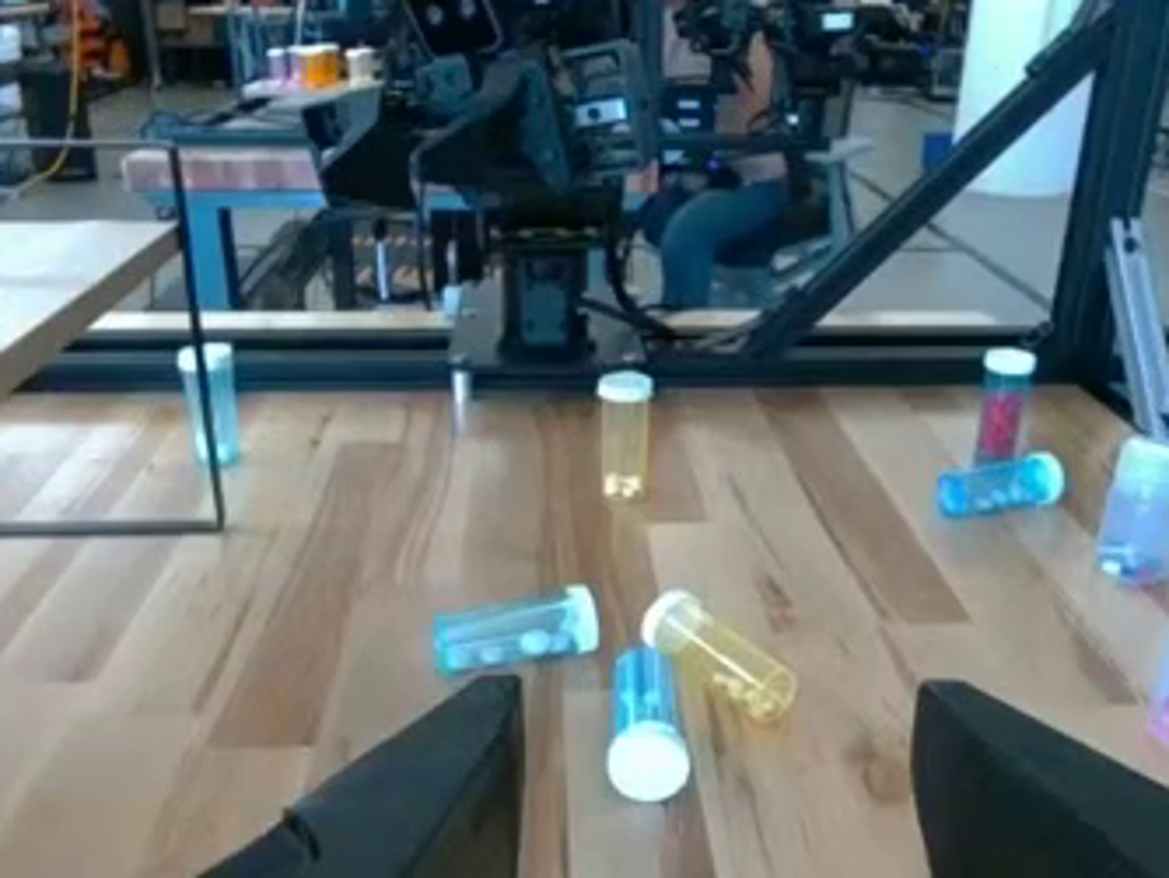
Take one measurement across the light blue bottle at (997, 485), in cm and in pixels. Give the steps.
Real size ~ 6.7 cm
Edges: (936, 494), (1060, 476)
Size in pixels = sqrt((1060 - 936)**2 + (494 - 476)**2) = 125 px
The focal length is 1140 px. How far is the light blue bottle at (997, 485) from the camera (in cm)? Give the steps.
Distance = focal length * real size / size in pixels = 1140 * 6.7 / 125 = 61.1 cm
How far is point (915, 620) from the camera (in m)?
0.486
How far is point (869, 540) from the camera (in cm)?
55.5
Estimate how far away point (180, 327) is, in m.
0.795
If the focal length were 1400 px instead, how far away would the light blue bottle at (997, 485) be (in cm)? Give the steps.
Distance = focal length * real size / size in pixels = 1400 * 6.7 / 125 = 75.0 cm
